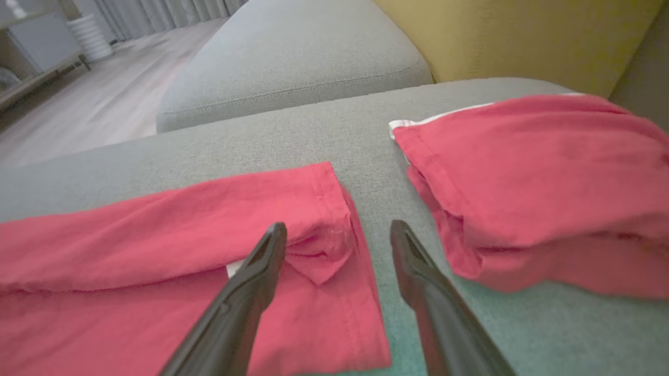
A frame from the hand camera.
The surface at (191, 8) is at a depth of 2.938m.
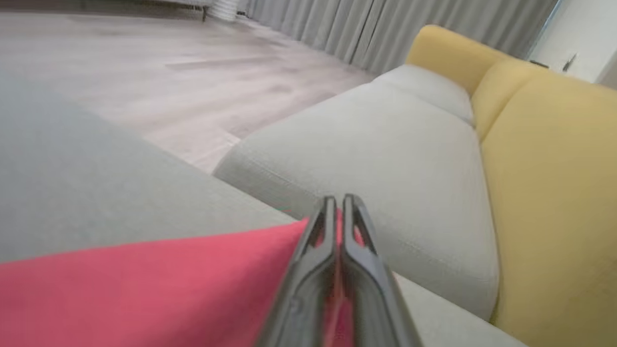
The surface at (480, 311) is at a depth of 0.509m.
